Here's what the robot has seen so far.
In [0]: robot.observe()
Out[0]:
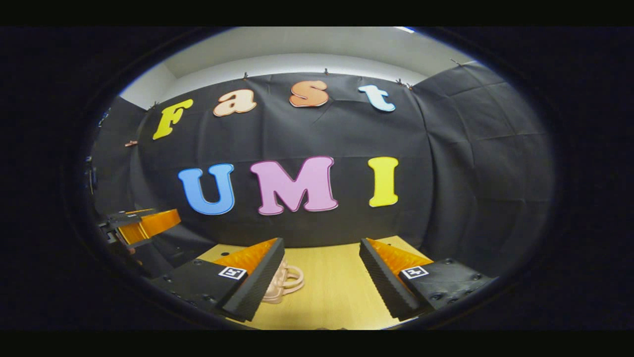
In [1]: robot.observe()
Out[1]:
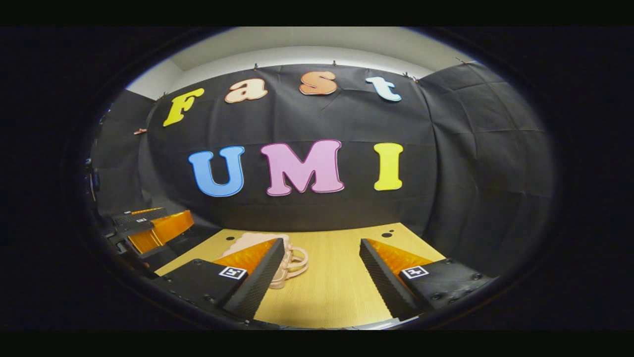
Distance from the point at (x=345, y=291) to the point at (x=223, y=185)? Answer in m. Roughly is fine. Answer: 0.79 metres.
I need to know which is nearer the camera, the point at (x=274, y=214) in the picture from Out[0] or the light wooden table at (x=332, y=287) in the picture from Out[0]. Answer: The light wooden table at (x=332, y=287) in the picture from Out[0].
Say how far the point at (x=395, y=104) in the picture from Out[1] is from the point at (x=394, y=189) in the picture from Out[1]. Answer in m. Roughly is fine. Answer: 0.55 metres.
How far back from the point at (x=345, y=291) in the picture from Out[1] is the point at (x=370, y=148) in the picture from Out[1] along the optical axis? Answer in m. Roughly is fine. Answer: 0.30 metres.
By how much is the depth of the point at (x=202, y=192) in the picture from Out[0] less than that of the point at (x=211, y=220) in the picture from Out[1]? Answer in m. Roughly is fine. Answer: 0.14 metres.
